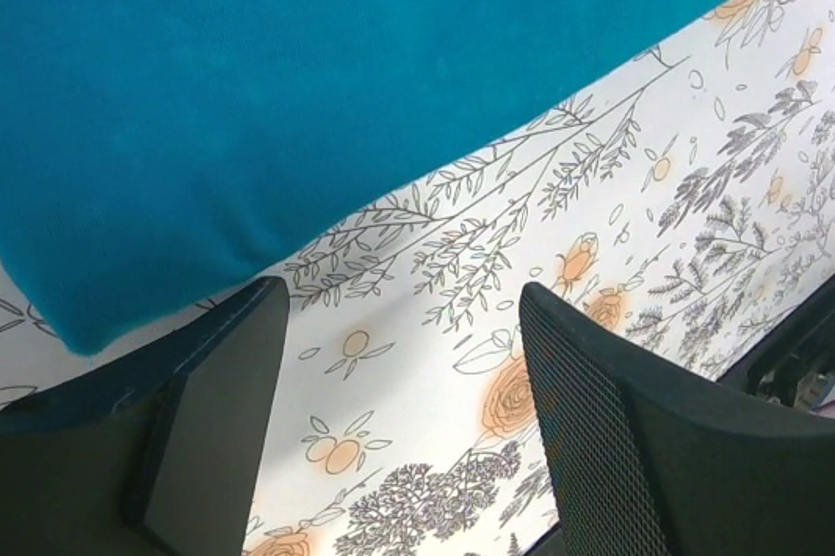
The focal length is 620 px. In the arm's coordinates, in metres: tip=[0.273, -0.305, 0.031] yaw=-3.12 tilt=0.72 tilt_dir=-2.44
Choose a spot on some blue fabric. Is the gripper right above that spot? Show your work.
Blue fabric: pixel (193, 44)
Where the gripper would land: (358, 261)
Offset right in the picture ≈ -0.041 m
Offset up in the picture ≈ 0.063 m
Picture right, in the arm's axes = (cos(yaw), sin(yaw)) = (cos(-3.12), sin(-3.12)) = (-1.000, -0.022)
Picture up, in the arm's axes = (-sin(yaw), cos(yaw)) = (0.022, -1.000)
Move = offset right × picture right + offset up × picture up = -0.041 × (-1.000, -0.022) + 0.063 × (0.022, -1.000) = (0.042, -0.062) m
Goal = tip + move = (0.273, -0.305) + (0.042, -0.062) = (0.315, -0.367) m
Distance to move = √(0.042² + (-0.062)²) = 0.075 m
Lined up (within 0.02 m)? 0.075 ≥ 0.02, so no
